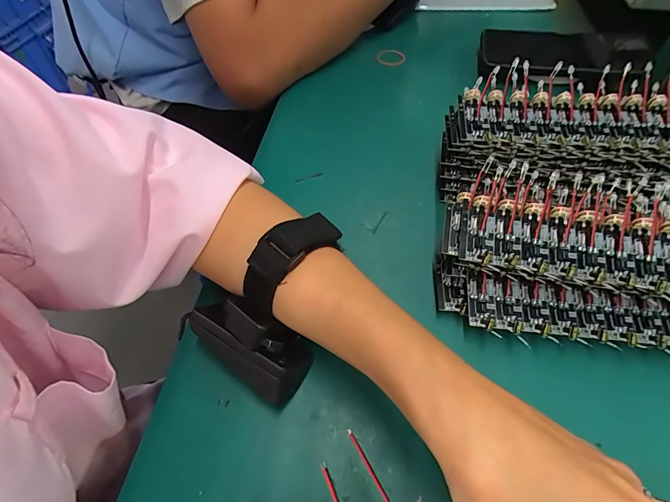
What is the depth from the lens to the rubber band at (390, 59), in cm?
41.0
